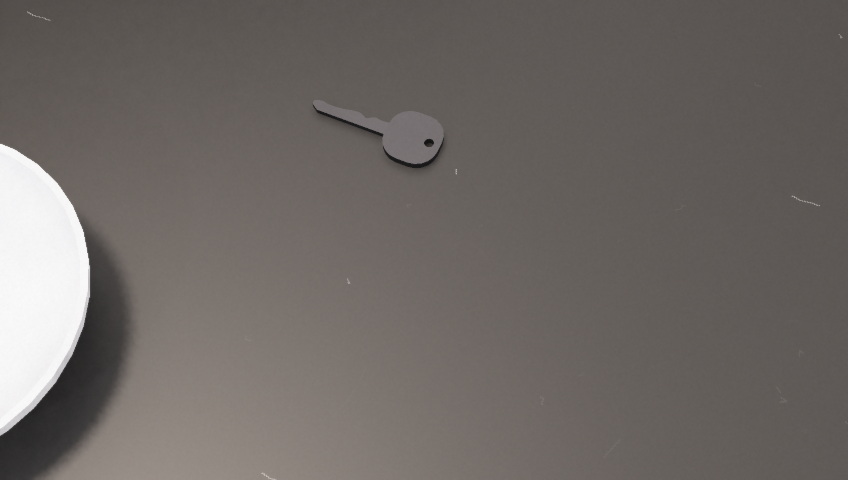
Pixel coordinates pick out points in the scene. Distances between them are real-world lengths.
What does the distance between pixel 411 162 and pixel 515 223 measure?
4.9 cm

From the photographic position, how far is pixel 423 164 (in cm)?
54.9

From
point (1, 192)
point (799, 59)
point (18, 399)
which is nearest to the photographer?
point (18, 399)

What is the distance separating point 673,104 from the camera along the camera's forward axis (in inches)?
22.14

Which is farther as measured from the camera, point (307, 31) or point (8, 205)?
point (307, 31)

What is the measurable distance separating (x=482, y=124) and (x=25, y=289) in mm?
194

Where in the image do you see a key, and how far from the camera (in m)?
[396, 133], 0.554 m

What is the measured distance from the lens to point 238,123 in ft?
1.843

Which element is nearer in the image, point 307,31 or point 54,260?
point 54,260

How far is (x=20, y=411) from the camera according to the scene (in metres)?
0.468

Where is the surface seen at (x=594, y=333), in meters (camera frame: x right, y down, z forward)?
(0.065, 0.036, 0.518)

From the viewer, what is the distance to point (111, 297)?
1.731 ft

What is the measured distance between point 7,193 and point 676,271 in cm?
26.2

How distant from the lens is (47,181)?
0.508 m

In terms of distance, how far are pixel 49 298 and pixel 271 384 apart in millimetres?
92

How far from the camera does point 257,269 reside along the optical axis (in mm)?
532

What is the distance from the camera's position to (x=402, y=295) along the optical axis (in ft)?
1.726

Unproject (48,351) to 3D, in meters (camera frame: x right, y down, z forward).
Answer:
(-0.140, 0.041, 0.504)
